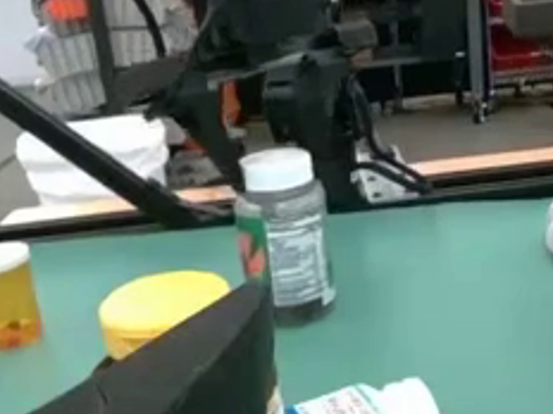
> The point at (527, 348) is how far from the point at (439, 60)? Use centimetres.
383.5
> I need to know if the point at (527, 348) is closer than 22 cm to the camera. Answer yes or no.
no
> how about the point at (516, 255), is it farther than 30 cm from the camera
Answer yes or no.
yes
